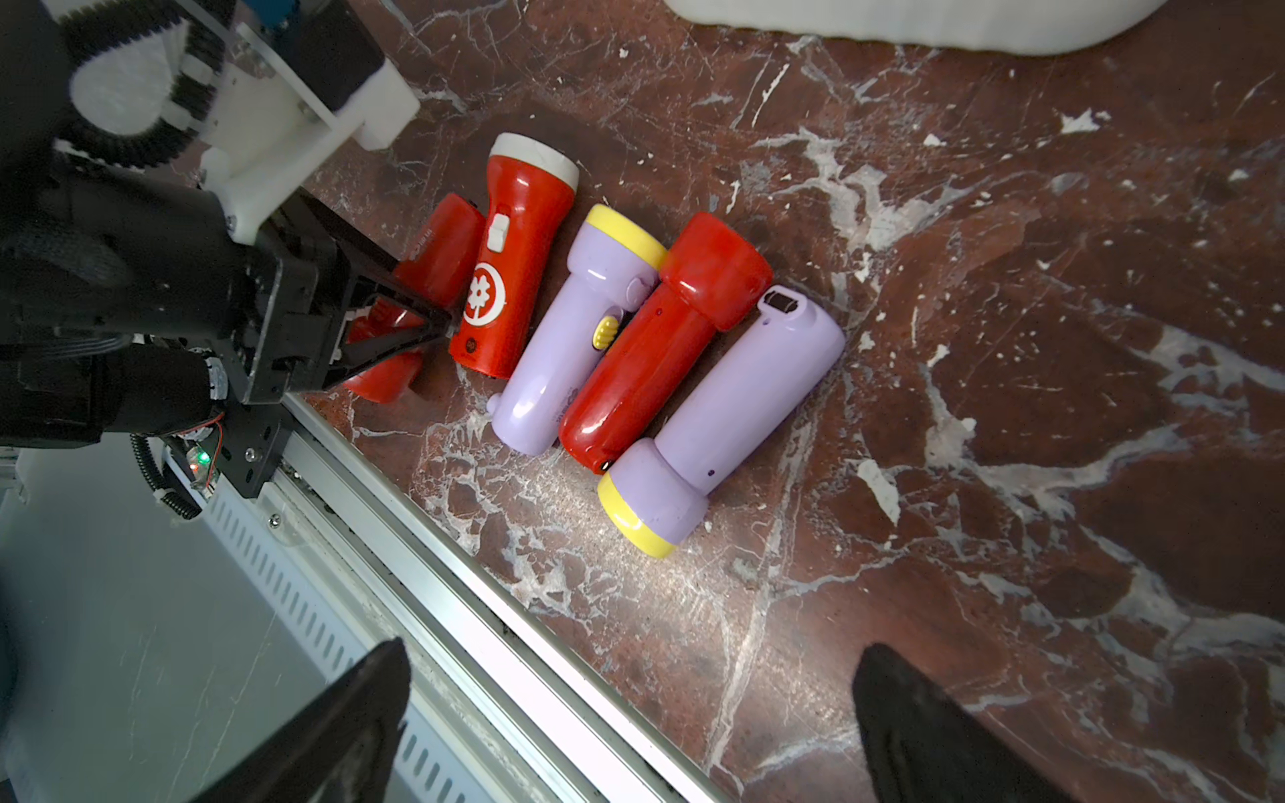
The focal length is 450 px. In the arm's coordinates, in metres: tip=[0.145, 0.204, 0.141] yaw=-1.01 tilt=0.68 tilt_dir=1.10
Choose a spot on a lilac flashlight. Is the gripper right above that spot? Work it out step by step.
Lilac flashlight: pixel (653, 489)
Where the gripper would land: (736, 548)
Offset right in the image: about -0.027 m
Offset up in the image: about 0.027 m
Image right, in the arm's axes = (cos(yaw), sin(yaw)) = (cos(-1.01), sin(-1.01)) = (0.532, -0.847)
Image up, in the arm's axes = (-sin(yaw), cos(yaw)) = (0.847, 0.532)
Move = offset right * image right + offset up * image up = -0.027 * (0.532, -0.847) + 0.027 * (0.847, 0.532) = (0.009, 0.037) m
Target = tip + move = (0.145, 0.204) + (0.009, 0.037) = (0.154, 0.241) m
Length of the move = sqrt(0.009^2 + 0.037^2) = 0.038 m
Lined up (within 0.02 m)? 0.038 >= 0.02, so no
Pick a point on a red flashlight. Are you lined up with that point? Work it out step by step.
Red flashlight: pixel (716, 277)
Where the gripper would land: (736, 548)
Offset right in the image: about 0.001 m
Offset up in the image: about 0.110 m
Image right, in the arm's axes = (cos(yaw), sin(yaw)) = (cos(-1.01), sin(-1.01)) = (0.532, -0.847)
Image up, in the arm's axes = (-sin(yaw), cos(yaw)) = (0.847, 0.532)
Move = offset right * image right + offset up * image up = 0.001 * (0.532, -0.847) + 0.110 * (0.847, 0.532) = (0.094, 0.058) m
Target = tip + move = (0.145, 0.204) + (0.094, 0.058) = (0.239, 0.262) m
Length of the move = sqrt(0.094^2 + 0.058^2) = 0.110 m
Lined up (within 0.02 m)? 0.110 >= 0.02, so no
